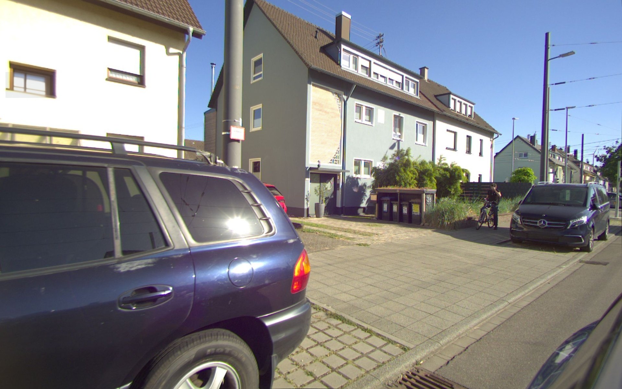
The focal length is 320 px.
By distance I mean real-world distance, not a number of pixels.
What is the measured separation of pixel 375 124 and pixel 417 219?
668 centimetres

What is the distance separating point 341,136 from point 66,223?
15.6 meters

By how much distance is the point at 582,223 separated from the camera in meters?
8.42

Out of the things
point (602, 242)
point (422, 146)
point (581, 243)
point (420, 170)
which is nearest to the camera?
point (581, 243)

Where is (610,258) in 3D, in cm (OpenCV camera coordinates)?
(726, 155, 769)

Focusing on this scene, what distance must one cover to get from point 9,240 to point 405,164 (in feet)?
49.4

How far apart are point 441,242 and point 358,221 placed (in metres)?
4.77

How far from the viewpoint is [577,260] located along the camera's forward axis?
740 cm

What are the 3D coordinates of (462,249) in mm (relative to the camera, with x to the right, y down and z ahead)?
(3963, 1427, 8172)

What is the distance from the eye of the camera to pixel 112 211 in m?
1.57

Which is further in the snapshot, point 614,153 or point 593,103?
point 614,153

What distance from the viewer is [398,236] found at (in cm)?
974

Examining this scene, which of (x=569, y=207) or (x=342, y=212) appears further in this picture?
(x=342, y=212)

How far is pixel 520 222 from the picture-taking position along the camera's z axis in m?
9.54

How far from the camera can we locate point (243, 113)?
5355 mm

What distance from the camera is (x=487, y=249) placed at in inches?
321

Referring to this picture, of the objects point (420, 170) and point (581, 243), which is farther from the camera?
point (420, 170)

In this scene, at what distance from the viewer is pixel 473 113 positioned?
1084 inches

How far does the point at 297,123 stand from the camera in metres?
15.4

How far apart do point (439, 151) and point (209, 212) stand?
75.7 feet

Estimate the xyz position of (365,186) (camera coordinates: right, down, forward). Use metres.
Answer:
(3.21, -0.24, 17.68)

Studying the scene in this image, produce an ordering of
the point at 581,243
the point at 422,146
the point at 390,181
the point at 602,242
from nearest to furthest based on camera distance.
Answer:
the point at 581,243, the point at 602,242, the point at 390,181, the point at 422,146

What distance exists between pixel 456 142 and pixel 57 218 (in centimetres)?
2676
